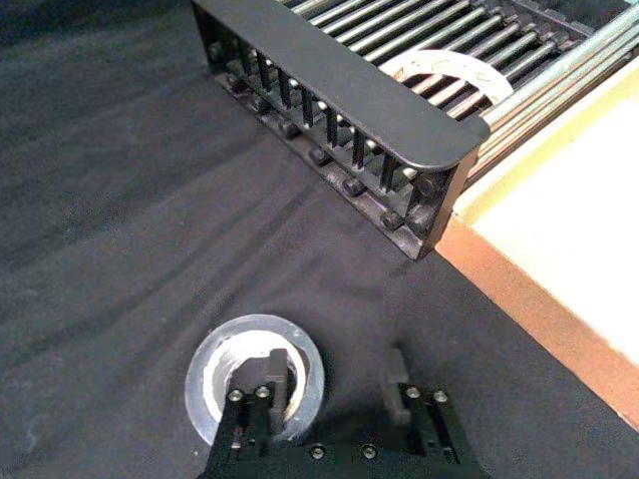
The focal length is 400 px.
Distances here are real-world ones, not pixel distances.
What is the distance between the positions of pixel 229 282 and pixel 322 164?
0.309 feet

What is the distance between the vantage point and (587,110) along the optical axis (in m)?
0.230

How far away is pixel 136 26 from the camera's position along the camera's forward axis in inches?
14.01

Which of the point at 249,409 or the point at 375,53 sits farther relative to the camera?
the point at 375,53

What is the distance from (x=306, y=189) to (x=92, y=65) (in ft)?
0.744

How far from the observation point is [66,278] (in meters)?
0.225

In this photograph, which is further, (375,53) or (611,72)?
(375,53)

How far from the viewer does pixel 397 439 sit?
17.6cm

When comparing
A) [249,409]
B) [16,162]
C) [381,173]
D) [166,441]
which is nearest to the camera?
[249,409]

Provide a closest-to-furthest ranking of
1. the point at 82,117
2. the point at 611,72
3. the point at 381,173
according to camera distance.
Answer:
the point at 381,173
the point at 611,72
the point at 82,117

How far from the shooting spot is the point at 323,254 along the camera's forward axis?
8.88 inches

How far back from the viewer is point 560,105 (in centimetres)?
21.9

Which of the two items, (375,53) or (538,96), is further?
(375,53)

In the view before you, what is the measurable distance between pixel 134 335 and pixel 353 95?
0.529 feet

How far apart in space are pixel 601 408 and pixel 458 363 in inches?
2.55

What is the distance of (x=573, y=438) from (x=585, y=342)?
4.5 centimetres

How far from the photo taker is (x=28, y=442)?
0.181 metres

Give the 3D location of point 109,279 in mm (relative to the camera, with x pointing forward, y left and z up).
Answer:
(224, 119, -23)

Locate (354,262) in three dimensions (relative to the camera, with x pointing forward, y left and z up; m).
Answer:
(0.222, -0.020, -0.013)

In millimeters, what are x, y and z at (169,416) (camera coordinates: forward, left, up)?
(184, 71, -84)

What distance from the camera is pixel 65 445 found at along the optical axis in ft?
0.588

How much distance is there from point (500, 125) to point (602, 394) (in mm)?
131

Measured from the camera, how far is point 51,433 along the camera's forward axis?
0.182 m
